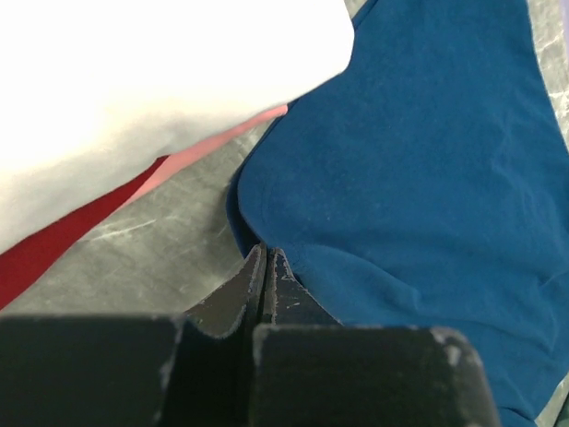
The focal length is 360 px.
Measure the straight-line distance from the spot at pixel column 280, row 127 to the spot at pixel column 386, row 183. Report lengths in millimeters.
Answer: 113mm
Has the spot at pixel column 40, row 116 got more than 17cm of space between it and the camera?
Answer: No
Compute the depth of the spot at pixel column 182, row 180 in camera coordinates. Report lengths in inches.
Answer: 8.7in
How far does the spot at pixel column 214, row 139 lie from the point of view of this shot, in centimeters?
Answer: 20.7cm
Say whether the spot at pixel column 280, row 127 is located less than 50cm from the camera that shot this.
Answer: Yes
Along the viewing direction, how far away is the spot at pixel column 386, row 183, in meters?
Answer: 0.309m
